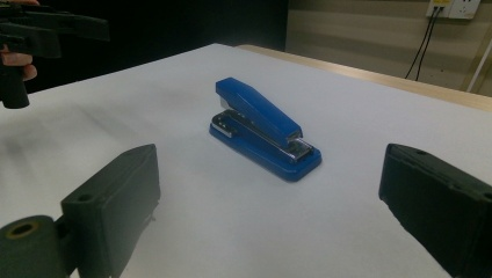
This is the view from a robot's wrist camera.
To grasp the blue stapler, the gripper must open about 57 mm.
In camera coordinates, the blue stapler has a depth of 265 mm.
